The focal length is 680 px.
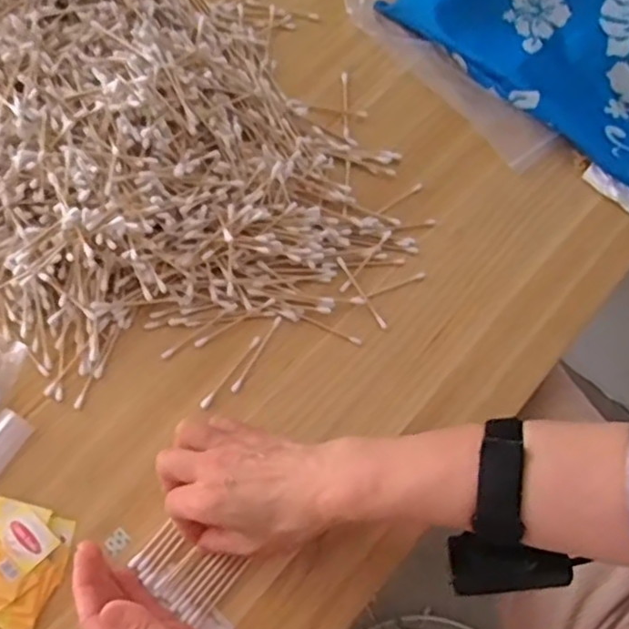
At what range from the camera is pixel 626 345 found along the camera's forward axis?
850 millimetres

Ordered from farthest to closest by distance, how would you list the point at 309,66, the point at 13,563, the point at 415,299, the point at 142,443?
the point at 309,66, the point at 415,299, the point at 142,443, the point at 13,563

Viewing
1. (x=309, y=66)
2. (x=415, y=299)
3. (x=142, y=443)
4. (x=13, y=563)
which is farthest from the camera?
(x=309, y=66)

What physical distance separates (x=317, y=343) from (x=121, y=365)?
14.5 cm

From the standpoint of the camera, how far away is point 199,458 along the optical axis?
424 mm

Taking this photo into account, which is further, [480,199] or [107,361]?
[480,199]

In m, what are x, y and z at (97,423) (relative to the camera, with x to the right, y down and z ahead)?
(-0.151, 0.076, 0.467)

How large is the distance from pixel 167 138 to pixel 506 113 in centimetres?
28.6

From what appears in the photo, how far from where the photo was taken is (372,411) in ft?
1.66

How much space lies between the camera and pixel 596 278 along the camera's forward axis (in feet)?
1.80

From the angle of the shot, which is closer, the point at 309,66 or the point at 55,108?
the point at 55,108

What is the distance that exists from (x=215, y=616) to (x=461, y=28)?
504 millimetres

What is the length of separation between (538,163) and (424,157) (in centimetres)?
9.2

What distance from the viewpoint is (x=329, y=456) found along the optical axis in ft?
1.31

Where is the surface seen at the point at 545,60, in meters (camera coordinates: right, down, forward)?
(0.190, -0.209, 0.578)

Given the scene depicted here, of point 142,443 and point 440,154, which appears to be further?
point 440,154

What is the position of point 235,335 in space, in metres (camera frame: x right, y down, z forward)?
(-0.059, 0.016, 0.508)

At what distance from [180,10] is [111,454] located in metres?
0.38

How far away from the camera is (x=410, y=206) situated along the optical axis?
0.57 metres

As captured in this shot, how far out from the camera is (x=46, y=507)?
17.32 inches

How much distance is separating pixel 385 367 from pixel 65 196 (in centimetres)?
26.3

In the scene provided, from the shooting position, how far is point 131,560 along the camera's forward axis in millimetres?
439

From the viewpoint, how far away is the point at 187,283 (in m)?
0.51
